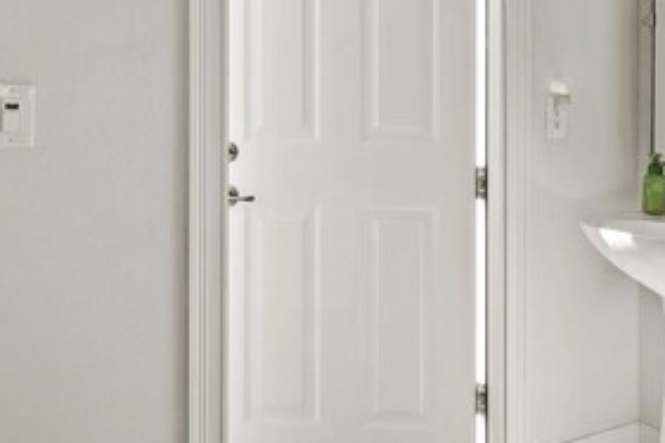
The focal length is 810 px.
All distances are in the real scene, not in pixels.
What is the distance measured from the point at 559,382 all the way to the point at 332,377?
651 millimetres

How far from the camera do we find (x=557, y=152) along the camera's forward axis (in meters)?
2.24

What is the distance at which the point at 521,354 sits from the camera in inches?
88.7

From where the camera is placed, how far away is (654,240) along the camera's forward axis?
1812mm

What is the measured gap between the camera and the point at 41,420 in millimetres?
1676

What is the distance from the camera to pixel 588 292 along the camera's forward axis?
2.36m

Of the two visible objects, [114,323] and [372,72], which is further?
[372,72]

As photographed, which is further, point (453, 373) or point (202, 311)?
point (453, 373)

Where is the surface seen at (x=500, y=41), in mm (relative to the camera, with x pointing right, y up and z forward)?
(452, 483, 2114)

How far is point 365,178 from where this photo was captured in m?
2.24

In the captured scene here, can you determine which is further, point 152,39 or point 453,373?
point 453,373

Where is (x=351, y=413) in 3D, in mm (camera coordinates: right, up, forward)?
(60, -523, 2332)

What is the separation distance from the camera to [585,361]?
2.39m

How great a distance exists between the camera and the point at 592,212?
2.33 m

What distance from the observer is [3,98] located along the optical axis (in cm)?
155

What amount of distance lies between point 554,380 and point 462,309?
14.0 inches

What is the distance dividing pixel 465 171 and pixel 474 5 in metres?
0.45

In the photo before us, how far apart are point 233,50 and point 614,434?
5.23 feet

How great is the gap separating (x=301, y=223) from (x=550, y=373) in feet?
2.70

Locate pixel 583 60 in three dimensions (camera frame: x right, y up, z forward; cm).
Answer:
(72, 46, 225)

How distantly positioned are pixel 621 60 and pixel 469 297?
0.83 m
